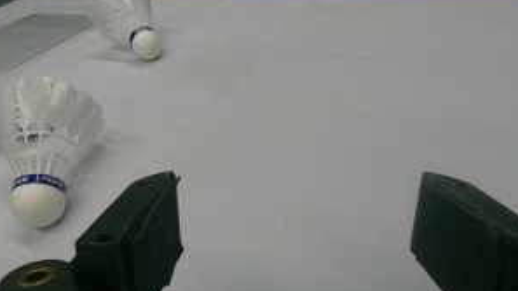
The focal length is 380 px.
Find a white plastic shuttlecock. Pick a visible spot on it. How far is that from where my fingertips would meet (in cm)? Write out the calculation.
Where the fingertips would meet: at (295, 217), depth ≈ 11.2 cm
White plastic shuttlecock: at (121, 0), depth ≈ 34.2 cm
Ahead = object depth − fingertip depth = 34.2 − 11.2 = 23.0 cm
Right of the fingertips ≈ -14.0 cm
Down from the fingertips ≈ -18.0 cm
Straight-line distance = √(ahead² + right² + down²) = √(23.0² + (-14.0)² + (-18.0)²) = 32.4 cm
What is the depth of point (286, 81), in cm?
28.4
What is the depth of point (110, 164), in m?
0.24
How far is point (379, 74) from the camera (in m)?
0.27
